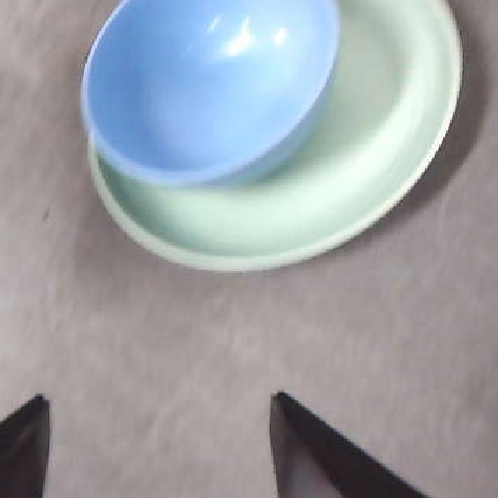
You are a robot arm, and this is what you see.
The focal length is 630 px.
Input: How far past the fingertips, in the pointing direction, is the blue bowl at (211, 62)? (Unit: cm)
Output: Around 29.1 centimeters forward.
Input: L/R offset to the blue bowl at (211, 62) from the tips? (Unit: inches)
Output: 1.3 inches to the right or so.
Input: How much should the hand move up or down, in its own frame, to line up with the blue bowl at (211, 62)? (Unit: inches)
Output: You'd move 1.9 inches up.
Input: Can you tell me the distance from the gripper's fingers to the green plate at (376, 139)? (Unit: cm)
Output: My estimate: 24.7 centimeters.
